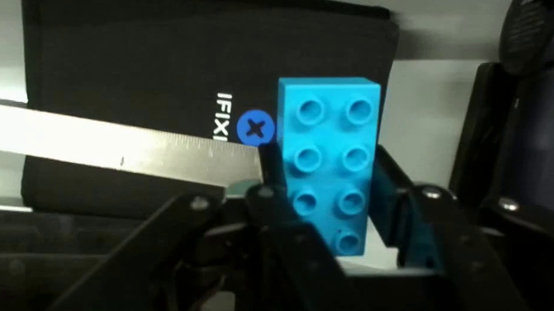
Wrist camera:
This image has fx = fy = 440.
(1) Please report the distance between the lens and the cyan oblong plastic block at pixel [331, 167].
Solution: Estimated at 6.3 in.
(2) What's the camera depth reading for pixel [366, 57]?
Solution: That's 10.6 in.
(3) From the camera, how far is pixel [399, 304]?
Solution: Approximately 3.5 in.
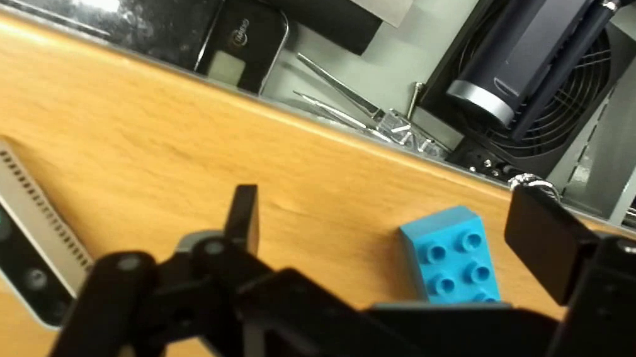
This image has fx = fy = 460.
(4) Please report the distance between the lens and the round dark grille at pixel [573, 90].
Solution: Estimated at 15.4 in.
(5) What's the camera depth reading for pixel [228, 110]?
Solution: That's 7.6 in.
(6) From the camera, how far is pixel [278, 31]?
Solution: Approximately 13.0 in.
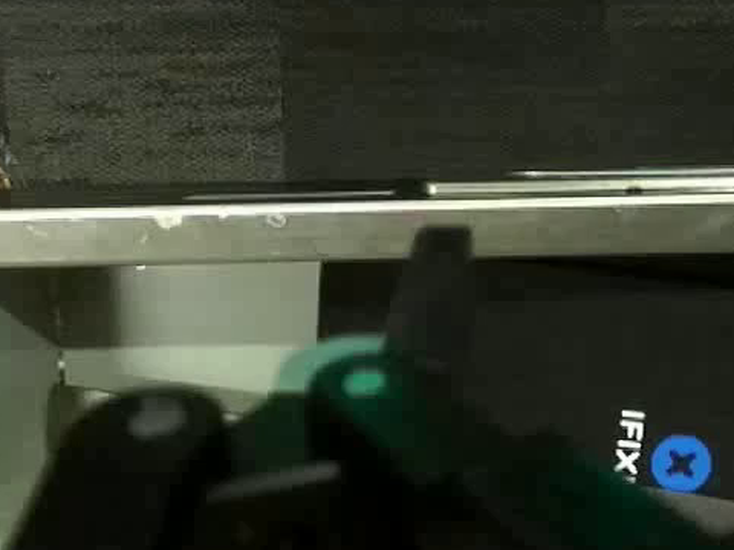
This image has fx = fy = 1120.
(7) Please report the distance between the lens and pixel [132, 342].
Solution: Estimated at 18.1 in.
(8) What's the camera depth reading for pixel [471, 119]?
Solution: That's 49.7 in.
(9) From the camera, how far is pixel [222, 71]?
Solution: Approximately 51.8 in.
